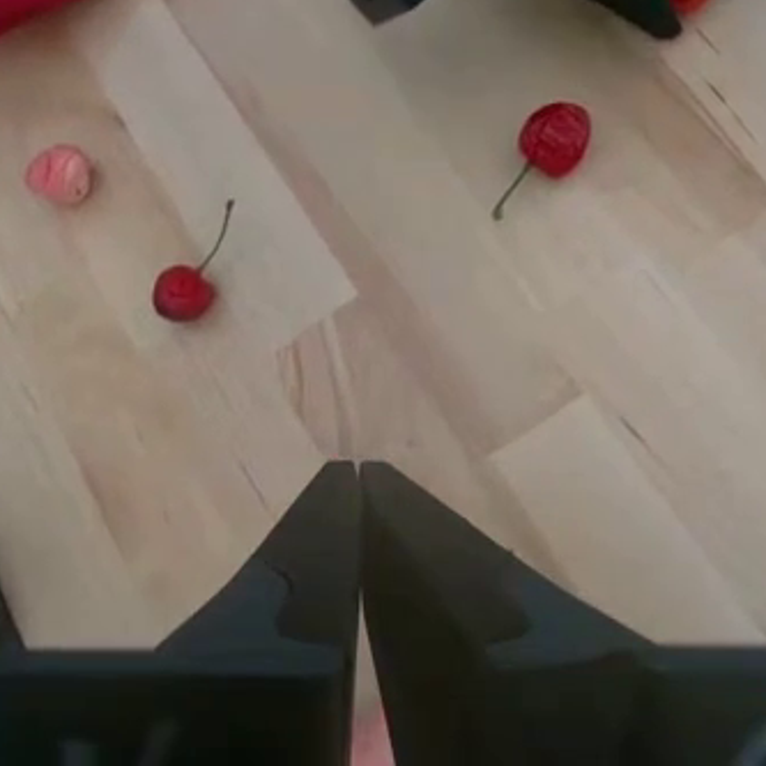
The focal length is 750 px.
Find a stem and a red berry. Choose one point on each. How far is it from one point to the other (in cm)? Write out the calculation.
Stem: pixel (498, 212), depth ≈ 28.6 cm
Red berry: pixel (180, 286), depth ≈ 30.0 cm
Offset across the image ≈ 12.7 cm
Depth offset = 30.0 - 28.6 = 1.4 cm
Straight-line distance = sqrt(offset across the image^2 + depth offset^2) = sqrt(12.7^2 + 1.4^2) = 12.8 cm
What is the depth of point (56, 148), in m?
0.33
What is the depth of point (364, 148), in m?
0.31
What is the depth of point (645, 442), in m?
0.26
